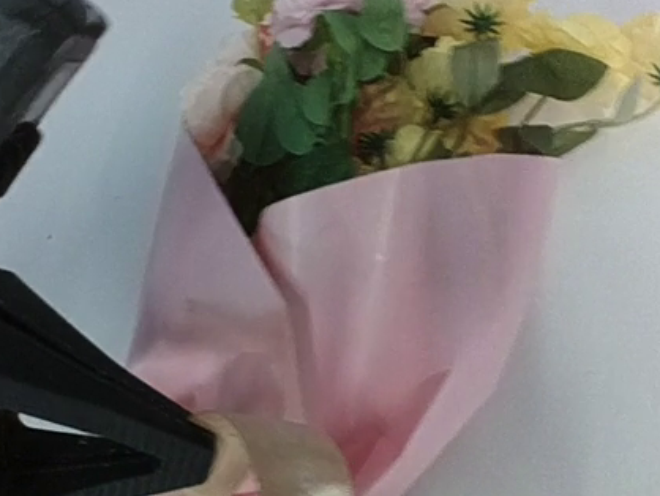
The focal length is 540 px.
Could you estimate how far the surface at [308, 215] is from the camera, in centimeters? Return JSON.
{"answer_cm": 18.8}
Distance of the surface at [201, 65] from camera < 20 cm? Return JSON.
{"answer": false}
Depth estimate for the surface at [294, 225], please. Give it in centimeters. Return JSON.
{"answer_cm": 18.7}
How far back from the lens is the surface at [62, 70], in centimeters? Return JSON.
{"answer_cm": 9.7}
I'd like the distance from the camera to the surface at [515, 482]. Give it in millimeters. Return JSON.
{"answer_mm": 213}
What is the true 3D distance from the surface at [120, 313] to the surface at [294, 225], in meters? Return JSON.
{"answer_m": 0.174}
